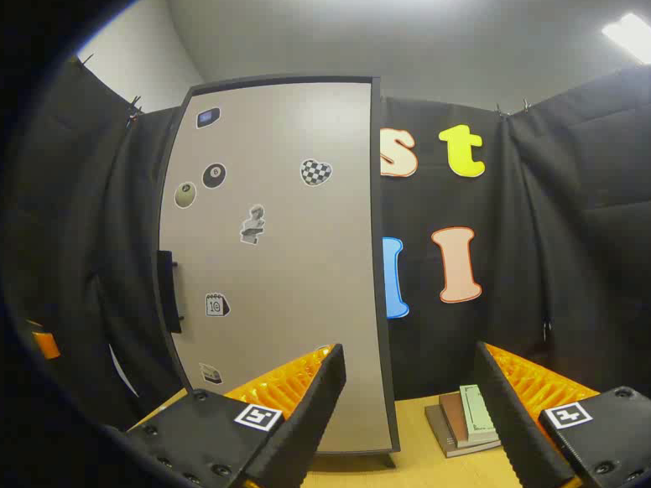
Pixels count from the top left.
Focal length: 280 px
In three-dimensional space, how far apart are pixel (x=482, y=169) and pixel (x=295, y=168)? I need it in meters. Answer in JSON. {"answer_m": 1.056}
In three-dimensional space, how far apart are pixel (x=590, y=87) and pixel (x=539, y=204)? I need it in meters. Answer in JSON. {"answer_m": 0.631}
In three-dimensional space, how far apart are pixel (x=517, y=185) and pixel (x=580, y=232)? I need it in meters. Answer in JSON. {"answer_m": 0.371}
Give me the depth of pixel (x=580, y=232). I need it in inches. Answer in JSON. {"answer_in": 22.4}
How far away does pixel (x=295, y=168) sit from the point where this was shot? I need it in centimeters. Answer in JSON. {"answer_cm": 37.4}
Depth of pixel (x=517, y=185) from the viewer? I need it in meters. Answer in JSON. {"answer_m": 0.851}
